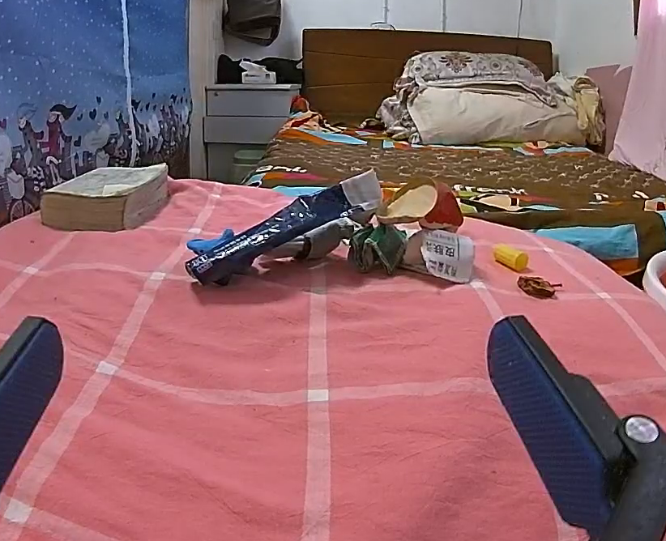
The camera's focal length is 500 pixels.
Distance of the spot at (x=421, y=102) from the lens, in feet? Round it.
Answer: approx. 7 ft
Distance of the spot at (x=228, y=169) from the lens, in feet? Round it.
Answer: approx. 8 ft
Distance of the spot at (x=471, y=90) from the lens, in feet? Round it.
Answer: approx. 7 ft
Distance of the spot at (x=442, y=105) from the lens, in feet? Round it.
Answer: approx. 7 ft
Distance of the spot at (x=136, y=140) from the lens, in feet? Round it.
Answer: approx. 4 ft
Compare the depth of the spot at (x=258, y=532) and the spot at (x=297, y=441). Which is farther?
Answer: the spot at (x=297, y=441)
